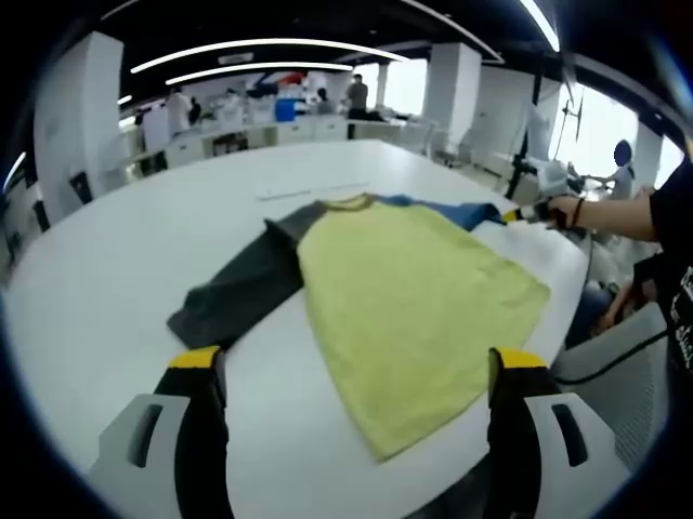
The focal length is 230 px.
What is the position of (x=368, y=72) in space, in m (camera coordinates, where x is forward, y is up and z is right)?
(5.049, 5.175, 0.390)

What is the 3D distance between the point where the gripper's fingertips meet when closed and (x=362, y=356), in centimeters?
10.3

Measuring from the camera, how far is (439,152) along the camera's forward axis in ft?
10.750

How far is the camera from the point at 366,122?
8.236 ft

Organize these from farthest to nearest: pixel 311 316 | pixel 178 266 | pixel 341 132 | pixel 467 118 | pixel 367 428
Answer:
pixel 467 118, pixel 341 132, pixel 178 266, pixel 311 316, pixel 367 428

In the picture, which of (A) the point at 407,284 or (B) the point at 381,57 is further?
(B) the point at 381,57

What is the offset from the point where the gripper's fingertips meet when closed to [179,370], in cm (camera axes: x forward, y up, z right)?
(-5.8, 0.1, -7.2)

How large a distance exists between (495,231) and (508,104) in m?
4.977

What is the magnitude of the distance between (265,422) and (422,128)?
9.505 feet

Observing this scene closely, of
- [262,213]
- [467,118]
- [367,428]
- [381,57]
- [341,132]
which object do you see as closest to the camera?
[367,428]

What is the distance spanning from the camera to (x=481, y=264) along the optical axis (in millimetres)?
343

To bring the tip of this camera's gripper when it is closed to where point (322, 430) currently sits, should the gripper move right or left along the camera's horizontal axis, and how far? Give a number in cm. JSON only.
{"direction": "left", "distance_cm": 2.5}

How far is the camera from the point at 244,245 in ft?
1.129

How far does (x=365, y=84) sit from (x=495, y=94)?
2850 millimetres

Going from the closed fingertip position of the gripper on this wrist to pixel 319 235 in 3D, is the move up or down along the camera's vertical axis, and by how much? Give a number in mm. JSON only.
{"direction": "up", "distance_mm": 81}

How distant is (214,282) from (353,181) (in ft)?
1.502

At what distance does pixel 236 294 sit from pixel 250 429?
0.533 ft

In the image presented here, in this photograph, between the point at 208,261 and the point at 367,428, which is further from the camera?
the point at 208,261

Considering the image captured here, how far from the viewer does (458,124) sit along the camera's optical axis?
3635 millimetres

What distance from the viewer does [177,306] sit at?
23.0cm

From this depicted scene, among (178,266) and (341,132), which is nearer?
(178,266)

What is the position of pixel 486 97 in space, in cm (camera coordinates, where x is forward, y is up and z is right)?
(353.5, 342.6, 288.2)

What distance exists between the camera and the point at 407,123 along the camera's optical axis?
7.597ft

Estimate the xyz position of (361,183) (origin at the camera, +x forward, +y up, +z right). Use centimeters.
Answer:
(59.5, 19.0, 1.6)

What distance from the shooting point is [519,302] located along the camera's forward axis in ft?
0.908

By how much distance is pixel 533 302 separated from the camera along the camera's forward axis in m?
0.276

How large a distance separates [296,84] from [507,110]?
5.381 m
